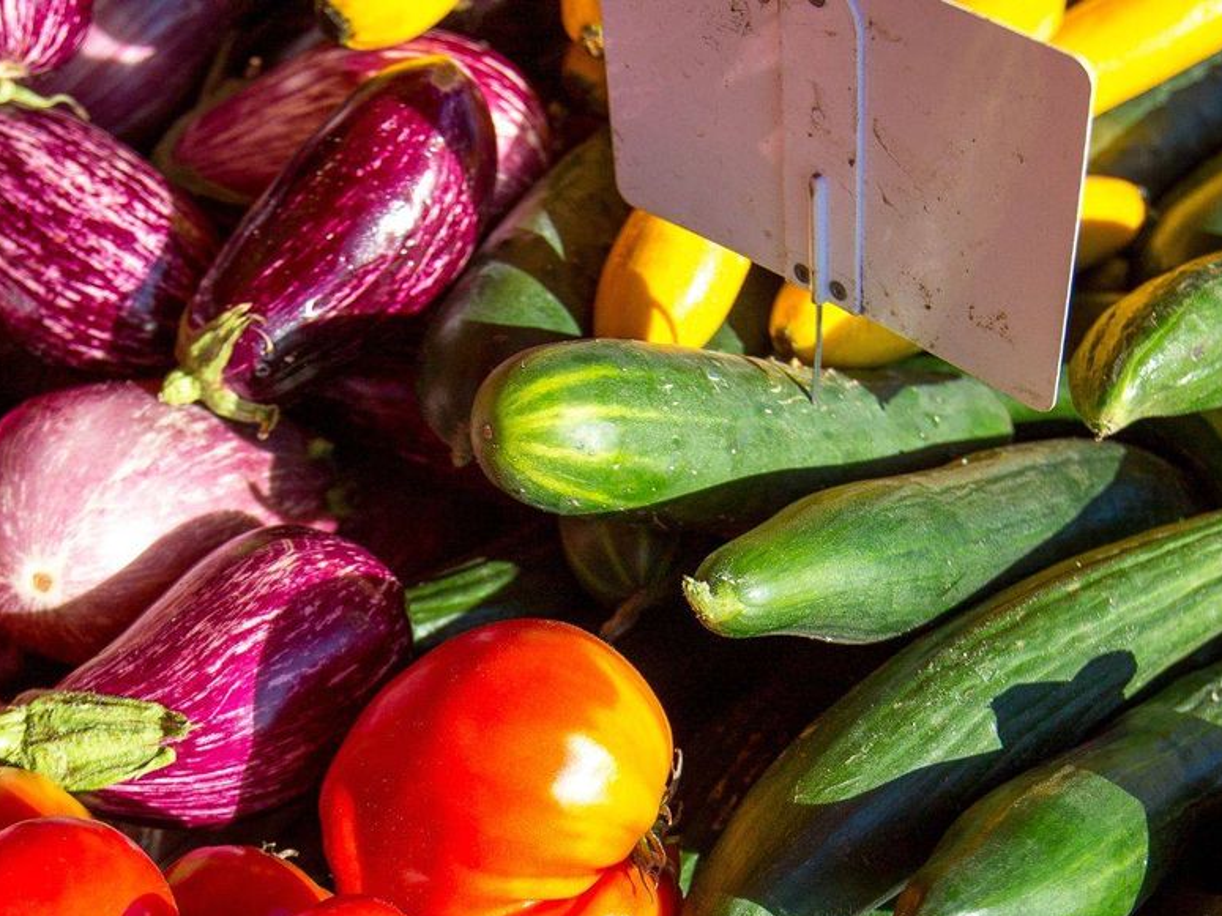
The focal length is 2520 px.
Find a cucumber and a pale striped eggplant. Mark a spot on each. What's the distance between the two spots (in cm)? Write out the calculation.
Cucumber: at (711, 431), depth ≈ 72.5 cm
Pale striped eggplant: at (341, 242), depth ≈ 77.8 cm
Offset in the image plane ≈ 12.6 cm
Depth offset = 77.8 - 72.5 = 5.3 cm
Distance = √(offset in the image plane² + depth offset²) = √(12.6² + 5.3²) = 13.7 cm
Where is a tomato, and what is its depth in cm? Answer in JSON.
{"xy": [519, 831], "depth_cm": 64.9}
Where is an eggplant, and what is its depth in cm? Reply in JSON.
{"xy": [320, 87], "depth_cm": 84.6}
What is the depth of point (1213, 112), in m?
0.891
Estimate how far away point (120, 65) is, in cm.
89.0
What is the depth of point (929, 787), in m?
0.675
